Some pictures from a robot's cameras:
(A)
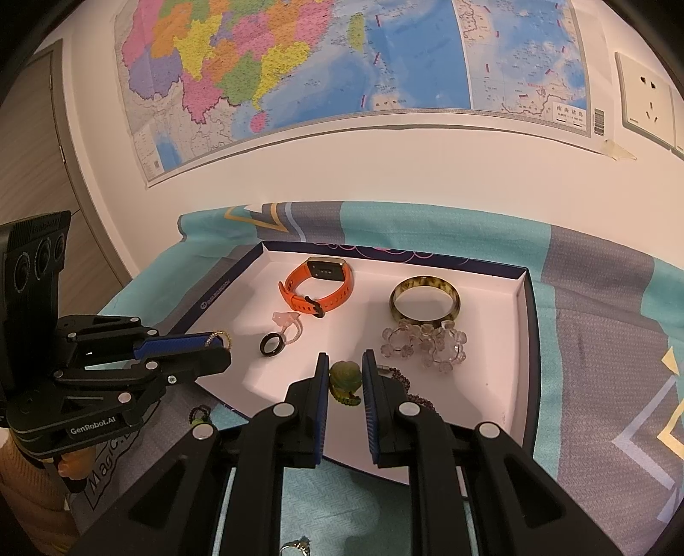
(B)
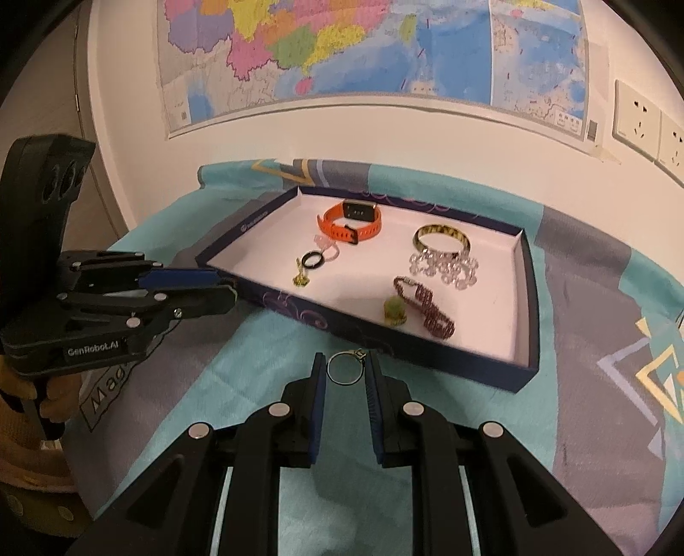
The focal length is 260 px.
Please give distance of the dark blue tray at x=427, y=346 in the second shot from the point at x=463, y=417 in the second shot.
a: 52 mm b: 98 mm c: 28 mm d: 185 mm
a: 52 mm
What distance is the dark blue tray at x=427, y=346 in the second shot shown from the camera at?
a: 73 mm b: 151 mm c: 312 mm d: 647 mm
b: 151 mm
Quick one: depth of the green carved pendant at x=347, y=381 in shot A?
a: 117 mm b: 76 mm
a: 117 mm
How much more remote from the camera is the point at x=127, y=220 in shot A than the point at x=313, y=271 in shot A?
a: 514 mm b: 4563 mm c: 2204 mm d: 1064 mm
a: 514 mm
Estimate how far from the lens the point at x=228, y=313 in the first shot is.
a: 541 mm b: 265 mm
b: 265 mm
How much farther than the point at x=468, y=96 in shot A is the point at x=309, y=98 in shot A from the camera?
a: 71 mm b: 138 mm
a: 71 mm
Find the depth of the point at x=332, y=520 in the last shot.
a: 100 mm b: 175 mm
a: 100 mm
